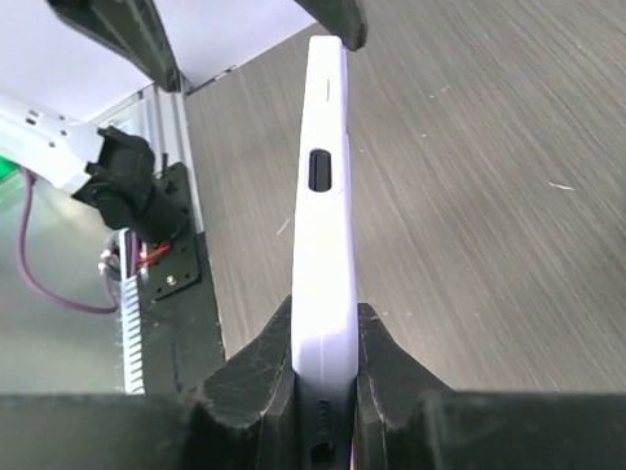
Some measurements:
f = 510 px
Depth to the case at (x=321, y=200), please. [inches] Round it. 4
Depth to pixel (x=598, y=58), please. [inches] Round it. 20
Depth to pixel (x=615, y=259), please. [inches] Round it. 16
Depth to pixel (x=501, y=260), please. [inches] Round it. 18
